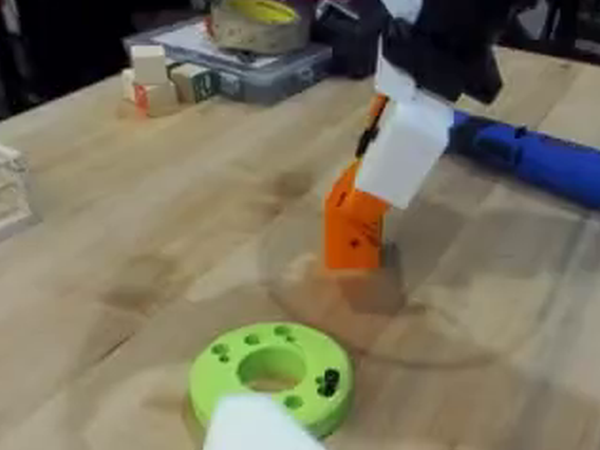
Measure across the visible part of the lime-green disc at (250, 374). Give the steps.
Real size ≈ 8.8 cm
Edges: (190, 369), (351, 385)
Size in the image = √((351 - 190)² + (385 - 369)²) = 162 px
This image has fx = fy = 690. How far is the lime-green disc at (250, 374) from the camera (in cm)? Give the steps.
Depth = focal length · real size / size in the image = 690 · 8.8 / 162 = 37.5 cm
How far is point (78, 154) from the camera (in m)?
0.610
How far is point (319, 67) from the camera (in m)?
0.775
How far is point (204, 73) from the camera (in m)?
0.712
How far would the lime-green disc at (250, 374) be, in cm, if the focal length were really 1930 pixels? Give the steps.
Depth = focal length · real size / size in the image = 1930 · 8.8 / 162 = 104.8 cm
